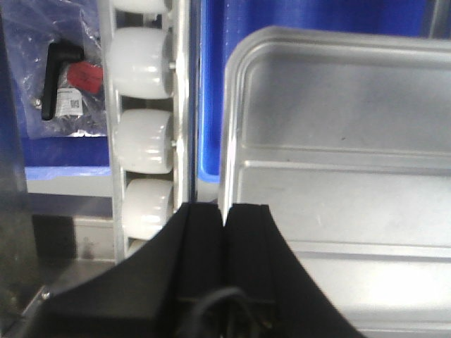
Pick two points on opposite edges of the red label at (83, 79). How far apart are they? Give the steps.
Real span: about 4.8 cm
Edges: (80, 89), (89, 63)
Span in the image = sqrt((89 - 80)^2 + (89 - 63)^2) = 28 px
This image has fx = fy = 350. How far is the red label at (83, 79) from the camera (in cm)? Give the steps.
Depth = focal length * real span / span in the image = 350 * 4.8 / 28 = 60.0 cm
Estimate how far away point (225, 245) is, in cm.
9.2
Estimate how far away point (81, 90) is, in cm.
63.7
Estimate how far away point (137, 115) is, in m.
0.17
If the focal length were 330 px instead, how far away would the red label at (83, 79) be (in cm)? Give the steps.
Depth = focal length * real span / span in the image = 330 * 4.8 / 28 = 56.6 cm
